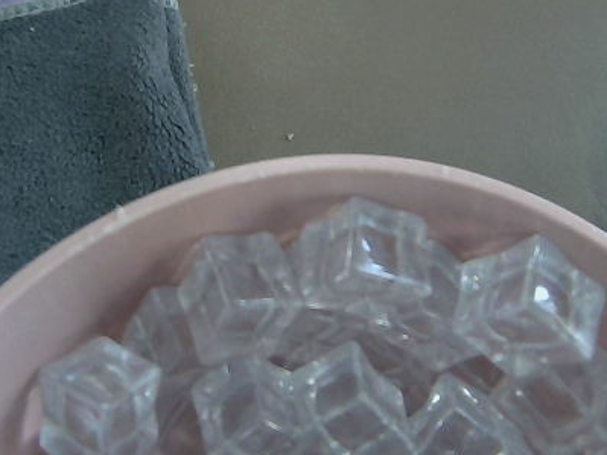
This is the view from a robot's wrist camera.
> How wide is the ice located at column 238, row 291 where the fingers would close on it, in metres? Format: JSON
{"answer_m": 0.026}
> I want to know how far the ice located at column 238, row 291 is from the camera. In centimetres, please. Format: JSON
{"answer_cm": 15.6}
